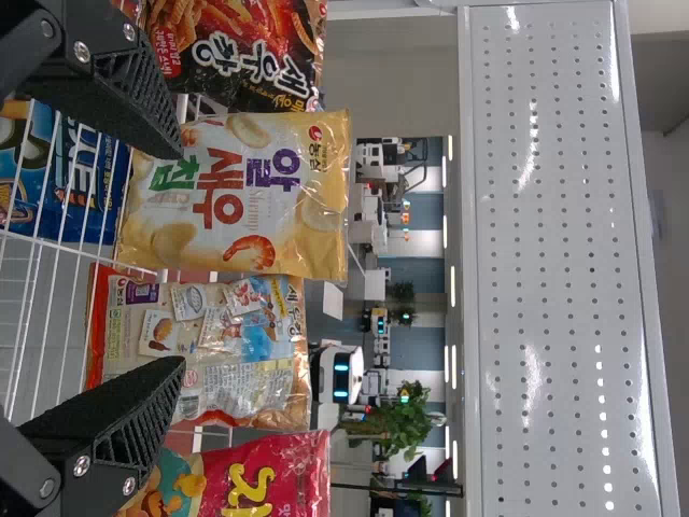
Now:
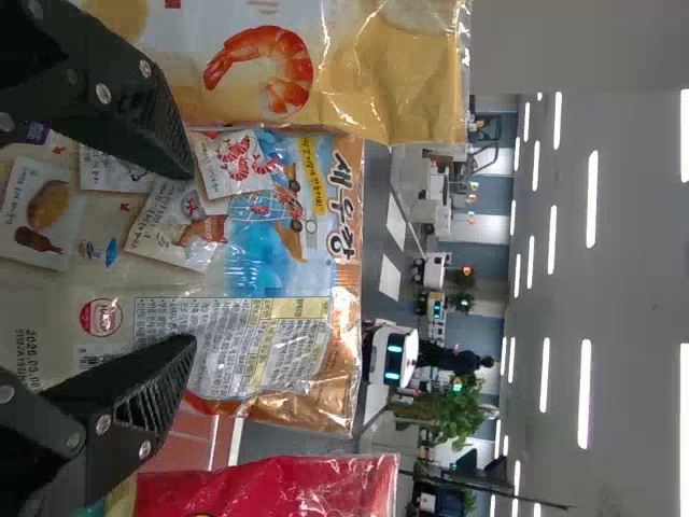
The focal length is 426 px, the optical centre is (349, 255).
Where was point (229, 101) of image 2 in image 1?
[235, 265]
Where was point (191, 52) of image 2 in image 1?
[216, 247]
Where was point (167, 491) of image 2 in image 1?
[216, 457]
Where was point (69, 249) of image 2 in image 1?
[173, 348]
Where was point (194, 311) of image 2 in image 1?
[229, 371]
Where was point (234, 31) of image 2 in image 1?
[237, 238]
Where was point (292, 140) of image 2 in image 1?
[267, 281]
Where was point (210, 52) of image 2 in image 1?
[226, 246]
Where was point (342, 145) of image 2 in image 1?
[292, 281]
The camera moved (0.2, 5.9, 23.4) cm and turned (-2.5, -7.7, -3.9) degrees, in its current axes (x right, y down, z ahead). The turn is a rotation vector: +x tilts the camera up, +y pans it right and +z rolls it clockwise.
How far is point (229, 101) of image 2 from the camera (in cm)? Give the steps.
In image 1: (235, 265)
Lens distortion: small
With the camera's turn undone = (235, 265) rotated by (2.5, 7.7, 3.9) degrees = (295, 241)
Disparity in y = 241 - 101 = 140 px
Pixels from centre = 241 - 255 = -14 px
Depth = (focal length * move down - pixels from centre * move ahead) / disparity = (426 * 5.9 - (-14) * 23.4) / 140 = (2513.4 - (-327.6)) / 140 = 2841 / 140 = 20.3 cm
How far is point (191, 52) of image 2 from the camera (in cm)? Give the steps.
In image 1: (216, 247)
Lens distortion: small
With the camera's turn undone = (216, 247) rotated by (2.5, 7.7, 3.9) degrees = (278, 222)
Disparity in y = 222 - 52 = 170 px
Pixels from centre = 222 - 255 = -33 px
Depth = (focal length * move down - pixels from centre * move ahead) / disparity = (426 * 5.9 - (-33) * 23.4) / 170 = (2513.4 - (-772.2)) / 170 = 3285.6 / 170 = 19.3 cm
